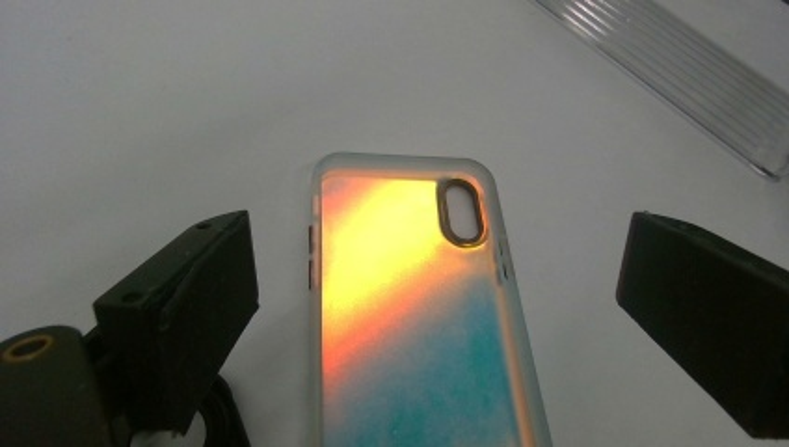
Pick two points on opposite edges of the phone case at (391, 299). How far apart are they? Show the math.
Real size ~ 7.9 cm
Edge pixels: (313, 299), (520, 299)
Apparent size = 520 - 313 = 207 px
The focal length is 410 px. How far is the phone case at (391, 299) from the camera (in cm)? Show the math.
Depth = focal length * real size / apparent size = 410 * 7.9 / 207 = 15.6 cm
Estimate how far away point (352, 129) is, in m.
0.179
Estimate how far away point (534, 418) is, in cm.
13.7
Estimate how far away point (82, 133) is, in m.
0.151
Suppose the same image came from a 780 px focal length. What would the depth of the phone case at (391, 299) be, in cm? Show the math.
Depth = focal length * real size / apparent size = 780 * 7.9 / 207 = 29.8 cm
